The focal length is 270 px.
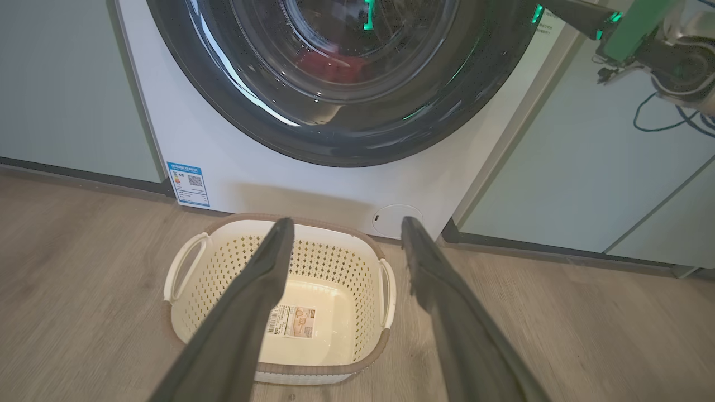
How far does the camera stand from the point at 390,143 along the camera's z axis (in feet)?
1.410

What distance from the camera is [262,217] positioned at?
474 millimetres

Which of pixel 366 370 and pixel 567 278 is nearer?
pixel 366 370

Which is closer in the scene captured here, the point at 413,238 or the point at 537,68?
the point at 413,238

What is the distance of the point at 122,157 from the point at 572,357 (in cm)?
100.4

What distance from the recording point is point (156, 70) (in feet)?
1.351

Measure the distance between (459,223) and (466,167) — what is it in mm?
179

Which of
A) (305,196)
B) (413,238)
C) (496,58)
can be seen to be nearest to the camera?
(413,238)

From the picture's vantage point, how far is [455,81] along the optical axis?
0.369m

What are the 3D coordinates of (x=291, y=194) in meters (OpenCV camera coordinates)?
(-0.134, 0.003, 0.574)

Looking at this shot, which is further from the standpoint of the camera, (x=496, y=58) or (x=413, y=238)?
(x=496, y=58)

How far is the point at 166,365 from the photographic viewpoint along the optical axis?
0.411 m

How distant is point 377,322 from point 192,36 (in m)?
0.475

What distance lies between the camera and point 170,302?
0.343 m

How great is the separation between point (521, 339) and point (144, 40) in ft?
2.775

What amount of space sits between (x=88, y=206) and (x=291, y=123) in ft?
1.899

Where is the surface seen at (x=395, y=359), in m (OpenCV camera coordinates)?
(0.070, 0.293, 0.476)

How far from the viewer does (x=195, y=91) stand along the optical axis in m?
0.431

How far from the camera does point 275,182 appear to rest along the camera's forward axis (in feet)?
1.812

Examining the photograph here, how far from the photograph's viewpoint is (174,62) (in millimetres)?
403

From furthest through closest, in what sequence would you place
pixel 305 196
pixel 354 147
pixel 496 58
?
pixel 305 196 > pixel 354 147 > pixel 496 58

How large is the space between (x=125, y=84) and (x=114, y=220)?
0.339 m

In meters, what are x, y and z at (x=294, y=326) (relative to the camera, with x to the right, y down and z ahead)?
(-0.108, 0.236, 0.482)
